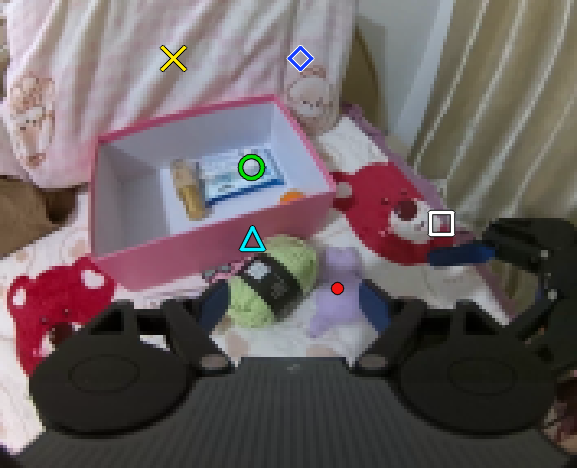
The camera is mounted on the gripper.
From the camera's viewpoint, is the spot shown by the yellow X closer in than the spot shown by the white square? Yes.
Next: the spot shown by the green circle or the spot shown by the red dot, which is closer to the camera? The spot shown by the red dot.
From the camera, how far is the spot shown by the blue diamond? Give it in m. 0.395 meters.
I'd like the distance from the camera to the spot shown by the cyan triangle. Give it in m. 0.315 meters.
